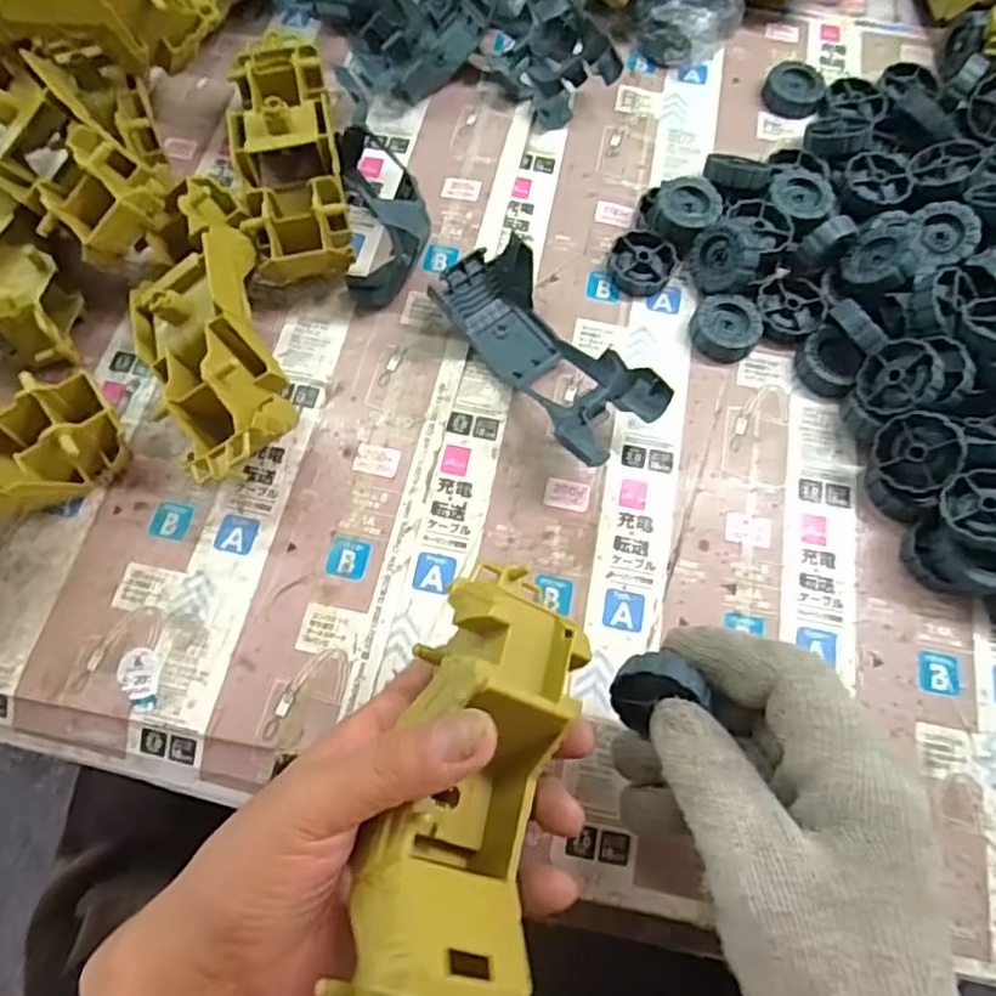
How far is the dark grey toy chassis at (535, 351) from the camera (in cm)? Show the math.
Opposite edges: (474, 250), (647, 423)
Real size ≈ 13.3 cm
Size in pixels = √((647 − 474)² + (423 − 250)²) = 245 px
Focal length ≈ 720 px
Distance = focal length × real size ÷ size in pixels = 720 × 13.3 ÷ 245 = 39.1 cm
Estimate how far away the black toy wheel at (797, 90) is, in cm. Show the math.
Opposite edges: (761, 90), (826, 90)
Real size ≈ 4.4 cm
Size in pixels = 826 − 761 = 65 px
Distance = focal length × real size ÷ size in pixels = 720 × 4.4 ÷ 65 = 48.7 cm
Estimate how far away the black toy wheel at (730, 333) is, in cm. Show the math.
Opposite edges: (688, 329), (763, 329)
Real size ≈ 4.2 cm
Size in pixels = 763 − 688 = 75 px
Distance = focal length × real size ÷ size in pixels = 720 × 4.2 ÷ 75 = 40.3 cm
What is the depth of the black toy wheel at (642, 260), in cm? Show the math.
Opposite edges: (606, 262), (679, 262)
Real size ≈ 4.3 cm
Size in pixels = 679 − 606 = 73 px
Distance = focal length × real size ÷ size in pixels = 720 × 4.3 ÷ 73 = 42.4 cm
